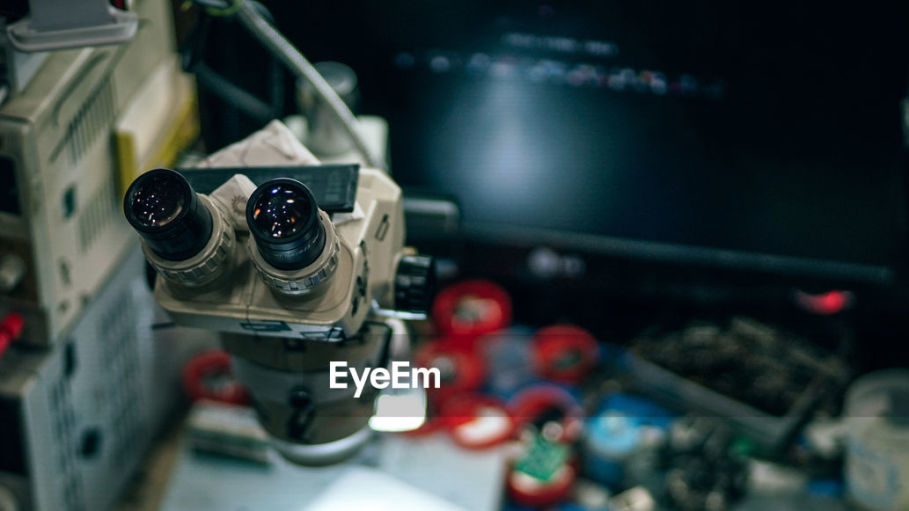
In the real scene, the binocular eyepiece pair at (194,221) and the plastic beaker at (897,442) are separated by 0.545 m, point to point.
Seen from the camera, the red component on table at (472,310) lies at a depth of 1.297 m.
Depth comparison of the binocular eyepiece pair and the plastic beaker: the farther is the plastic beaker.
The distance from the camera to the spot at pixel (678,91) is 1.115 m.
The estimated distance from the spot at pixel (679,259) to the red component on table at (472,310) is 0.189 m.
